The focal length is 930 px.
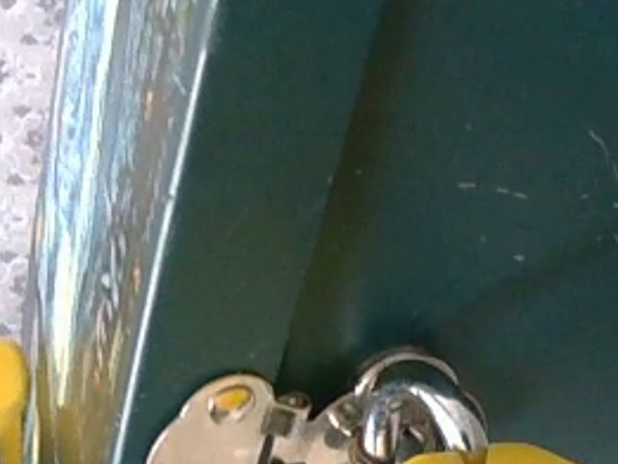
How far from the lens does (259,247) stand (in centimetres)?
9.1

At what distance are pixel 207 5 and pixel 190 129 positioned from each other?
0.011 metres

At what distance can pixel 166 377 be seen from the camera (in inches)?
3.86

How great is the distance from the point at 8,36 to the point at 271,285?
2.455ft

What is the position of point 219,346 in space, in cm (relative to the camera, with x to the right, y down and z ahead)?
(-0.9, 1.1, 9.7)

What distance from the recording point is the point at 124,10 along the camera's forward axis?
0.392ft

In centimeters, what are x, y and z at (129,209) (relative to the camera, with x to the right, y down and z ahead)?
(-1.9, -0.3, 10.6)

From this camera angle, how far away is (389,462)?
10.7cm

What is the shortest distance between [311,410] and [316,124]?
0.126 ft

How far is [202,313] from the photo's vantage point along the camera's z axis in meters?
0.094

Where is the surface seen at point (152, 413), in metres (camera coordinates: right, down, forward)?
(-0.015, 0.018, 0.100)

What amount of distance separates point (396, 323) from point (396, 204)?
0.016 meters

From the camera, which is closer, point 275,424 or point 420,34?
point 420,34

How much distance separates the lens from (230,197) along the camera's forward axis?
87 mm

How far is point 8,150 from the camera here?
77.4cm

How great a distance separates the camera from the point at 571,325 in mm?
112

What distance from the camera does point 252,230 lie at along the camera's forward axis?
3.54 inches

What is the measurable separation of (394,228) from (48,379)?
99mm

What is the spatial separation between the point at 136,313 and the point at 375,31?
0.126ft
